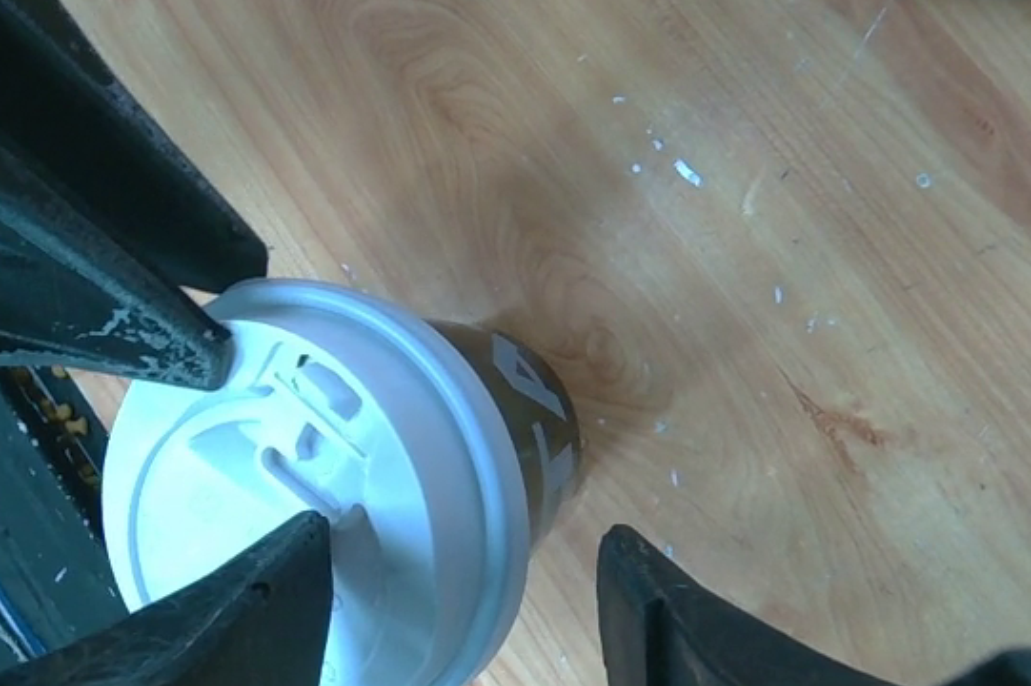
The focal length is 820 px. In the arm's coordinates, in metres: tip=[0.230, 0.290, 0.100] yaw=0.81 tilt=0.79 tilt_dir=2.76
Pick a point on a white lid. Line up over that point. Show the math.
White lid: at (351, 425)
Spot straight below the gripper: (464, 534)
Offset right in the image ≈ -0.011 m
Offset up in the image ≈ 0.022 m
Image right, in the arm's axes = (cos(yaw), sin(yaw)) = (cos(0.81), sin(0.81)) = (0.689, 0.724)
Image up, in the arm's axes = (-sin(yaw), cos(yaw)) = (-0.724, 0.689)
Move = offset right * image right + offset up * image up = -0.011 * (0.689, 0.724) + 0.022 * (-0.724, 0.689) = (-0.024, 0.007) m
Target = tip + move = (0.230, 0.290) + (-0.024, 0.007) = (0.206, 0.297) m
Distance to move = sqrt((-0.024)^2 + 0.007^2) = 0.025 m
Lined up before the move (within 0.02 m)? 0.025 >= 0.02, so no
